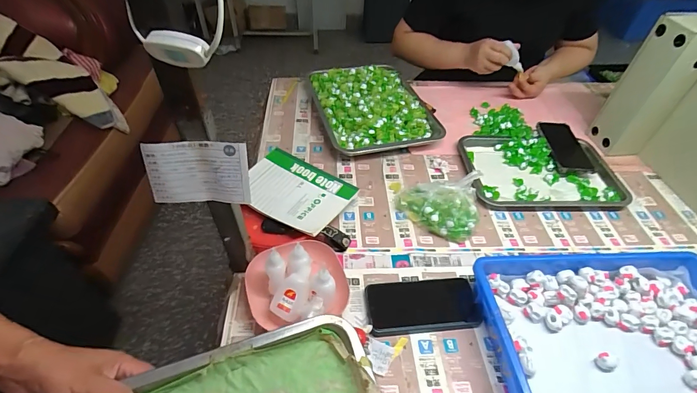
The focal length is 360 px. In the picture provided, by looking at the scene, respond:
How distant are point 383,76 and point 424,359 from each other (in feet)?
2.28

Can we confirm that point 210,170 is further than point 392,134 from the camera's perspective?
No

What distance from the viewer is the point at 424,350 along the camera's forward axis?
1.630 ft

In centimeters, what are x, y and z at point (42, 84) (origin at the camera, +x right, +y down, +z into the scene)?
(-88.8, -32.4, 105.1)

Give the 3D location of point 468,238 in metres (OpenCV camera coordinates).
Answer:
(0.210, 0.073, 0.631)

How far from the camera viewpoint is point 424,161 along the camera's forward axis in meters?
0.77

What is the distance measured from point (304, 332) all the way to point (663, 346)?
0.50m

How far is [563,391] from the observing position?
0.47 meters

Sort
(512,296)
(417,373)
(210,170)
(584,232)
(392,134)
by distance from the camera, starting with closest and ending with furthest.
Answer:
(210,170) → (417,373) → (512,296) → (584,232) → (392,134)

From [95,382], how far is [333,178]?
1.454 ft

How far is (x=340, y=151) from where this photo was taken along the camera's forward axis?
2.489 ft

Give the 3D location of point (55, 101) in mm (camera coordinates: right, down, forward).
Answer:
(-870, -282, 1074)

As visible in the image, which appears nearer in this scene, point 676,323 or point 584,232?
point 676,323

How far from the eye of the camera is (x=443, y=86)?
102.0 cm

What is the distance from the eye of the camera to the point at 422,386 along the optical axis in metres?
0.47

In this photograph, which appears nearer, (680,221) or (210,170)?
(210,170)

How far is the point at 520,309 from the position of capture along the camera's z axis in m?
0.54

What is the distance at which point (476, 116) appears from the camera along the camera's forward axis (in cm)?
89.6

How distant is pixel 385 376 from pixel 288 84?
0.76m

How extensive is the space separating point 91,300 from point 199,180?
1.06m

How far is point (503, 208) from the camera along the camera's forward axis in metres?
0.68

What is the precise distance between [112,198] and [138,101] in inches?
14.06

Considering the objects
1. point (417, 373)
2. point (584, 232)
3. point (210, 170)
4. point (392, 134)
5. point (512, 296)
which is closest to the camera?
point (210, 170)
